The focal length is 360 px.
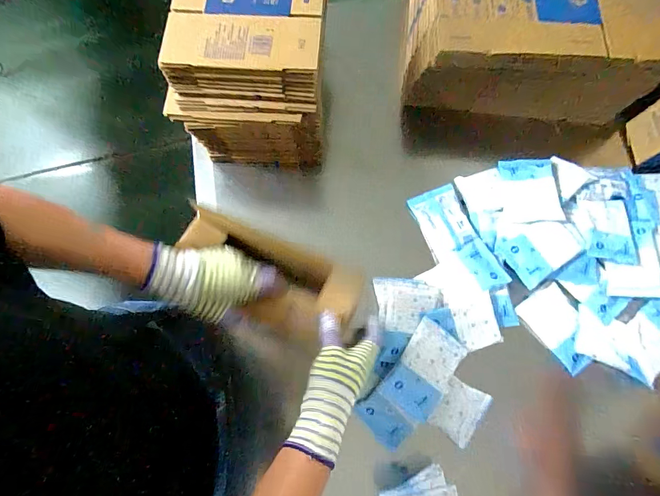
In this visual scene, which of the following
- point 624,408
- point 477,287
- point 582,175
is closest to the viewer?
point 477,287

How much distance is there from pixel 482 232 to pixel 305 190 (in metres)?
0.559

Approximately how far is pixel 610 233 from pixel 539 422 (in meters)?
0.490

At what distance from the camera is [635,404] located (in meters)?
0.780

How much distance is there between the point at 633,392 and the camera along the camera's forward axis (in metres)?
0.794

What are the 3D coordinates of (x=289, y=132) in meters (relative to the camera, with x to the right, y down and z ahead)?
(-0.068, -0.195, 0.614)

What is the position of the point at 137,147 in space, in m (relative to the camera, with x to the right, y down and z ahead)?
(-1.103, -0.575, 2.091)

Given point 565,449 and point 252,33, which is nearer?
point 252,33

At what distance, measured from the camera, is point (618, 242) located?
627mm

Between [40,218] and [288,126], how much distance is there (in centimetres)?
36.6

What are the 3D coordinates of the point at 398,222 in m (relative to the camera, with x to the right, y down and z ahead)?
(0.197, -0.073, 1.050)

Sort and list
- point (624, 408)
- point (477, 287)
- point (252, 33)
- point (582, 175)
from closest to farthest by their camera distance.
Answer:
point (252, 33), point (477, 287), point (582, 175), point (624, 408)

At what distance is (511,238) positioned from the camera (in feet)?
2.105

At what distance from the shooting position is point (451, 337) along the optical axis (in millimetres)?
585

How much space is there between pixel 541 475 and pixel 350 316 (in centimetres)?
64.7

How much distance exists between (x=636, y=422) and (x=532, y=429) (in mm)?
201

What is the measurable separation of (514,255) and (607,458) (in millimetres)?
517

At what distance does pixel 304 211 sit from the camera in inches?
42.22

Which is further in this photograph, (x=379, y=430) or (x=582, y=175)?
(x=582, y=175)

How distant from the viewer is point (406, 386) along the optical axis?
21.67 inches

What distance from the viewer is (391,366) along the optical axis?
0.562 metres

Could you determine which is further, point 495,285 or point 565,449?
point 565,449

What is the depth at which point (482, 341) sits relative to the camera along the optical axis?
1.968 feet
